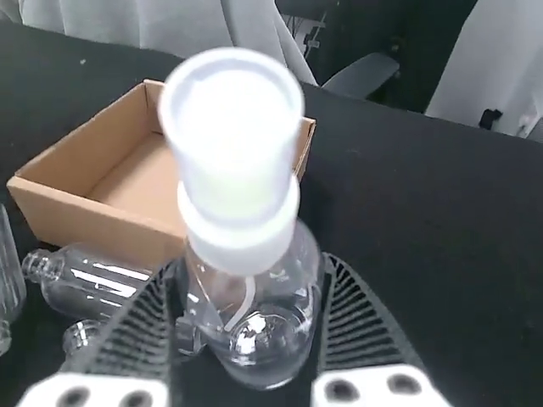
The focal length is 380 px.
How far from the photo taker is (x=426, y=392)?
74 mm

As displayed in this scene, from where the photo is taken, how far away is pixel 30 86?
40.0 centimetres

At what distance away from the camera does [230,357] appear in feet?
0.374

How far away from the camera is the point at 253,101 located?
0.070 m

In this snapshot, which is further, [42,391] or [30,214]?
[30,214]

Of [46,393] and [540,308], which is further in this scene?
[540,308]

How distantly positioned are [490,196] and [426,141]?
81mm

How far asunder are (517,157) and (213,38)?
1.256 ft

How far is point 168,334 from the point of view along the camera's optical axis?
0.096m

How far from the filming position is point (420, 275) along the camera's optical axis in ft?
0.845

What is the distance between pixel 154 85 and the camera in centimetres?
33.0

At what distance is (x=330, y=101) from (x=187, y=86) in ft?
1.200

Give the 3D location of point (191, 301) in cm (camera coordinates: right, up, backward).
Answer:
(-2.2, -2.9, -11.0)

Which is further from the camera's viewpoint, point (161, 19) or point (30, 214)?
point (161, 19)

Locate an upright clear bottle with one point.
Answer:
(255, 326)

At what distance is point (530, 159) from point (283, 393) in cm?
31.7

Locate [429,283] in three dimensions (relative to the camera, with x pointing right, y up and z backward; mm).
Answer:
(107, -56, -254)

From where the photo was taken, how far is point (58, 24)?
519 mm
